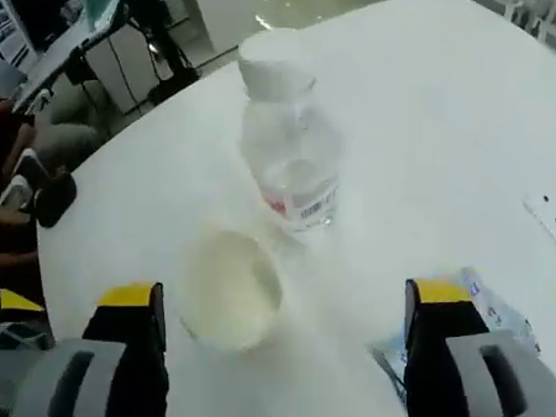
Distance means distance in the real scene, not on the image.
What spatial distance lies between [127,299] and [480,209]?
0.39m

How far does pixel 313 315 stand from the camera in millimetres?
260

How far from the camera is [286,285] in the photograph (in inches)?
11.18

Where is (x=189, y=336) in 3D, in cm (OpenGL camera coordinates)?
(-10.0, -14.9, -26.3)

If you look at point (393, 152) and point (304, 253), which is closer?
point (304, 253)

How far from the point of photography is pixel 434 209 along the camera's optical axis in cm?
29.9

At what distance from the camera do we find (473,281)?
0.753 ft

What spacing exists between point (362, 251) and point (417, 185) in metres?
0.13

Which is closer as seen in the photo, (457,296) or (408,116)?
(457,296)

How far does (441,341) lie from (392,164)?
32.8 cm

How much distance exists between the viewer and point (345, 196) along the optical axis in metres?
0.34

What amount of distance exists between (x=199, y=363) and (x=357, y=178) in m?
0.31

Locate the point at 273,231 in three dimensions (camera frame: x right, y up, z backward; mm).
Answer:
(-5, -29, -327)

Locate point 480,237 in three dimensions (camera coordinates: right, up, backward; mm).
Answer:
(254, -46, -258)

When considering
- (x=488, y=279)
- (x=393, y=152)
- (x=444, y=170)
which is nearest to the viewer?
(x=488, y=279)

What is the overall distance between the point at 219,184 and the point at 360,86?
1.153 ft

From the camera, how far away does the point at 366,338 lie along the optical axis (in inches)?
9.20

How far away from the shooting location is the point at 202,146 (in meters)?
0.45

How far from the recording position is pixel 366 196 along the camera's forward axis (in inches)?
13.06

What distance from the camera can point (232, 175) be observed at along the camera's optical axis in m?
0.40

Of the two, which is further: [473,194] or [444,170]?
[444,170]

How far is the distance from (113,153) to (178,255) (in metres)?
0.35

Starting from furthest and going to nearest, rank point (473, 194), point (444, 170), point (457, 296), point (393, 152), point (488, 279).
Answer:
point (393, 152), point (444, 170), point (473, 194), point (488, 279), point (457, 296)
